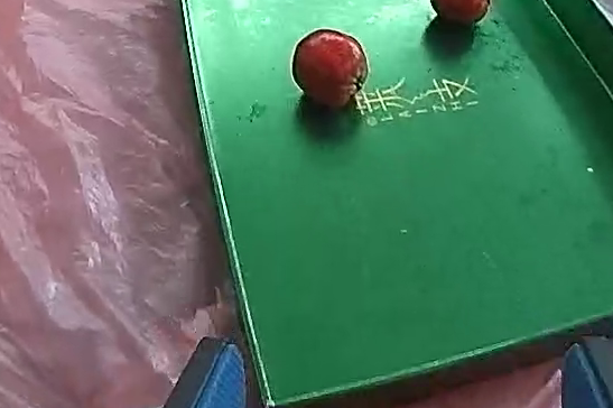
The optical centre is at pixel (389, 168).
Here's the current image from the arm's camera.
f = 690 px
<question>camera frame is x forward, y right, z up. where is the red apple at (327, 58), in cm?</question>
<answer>[31.2, -3.1, 5.3]</answer>
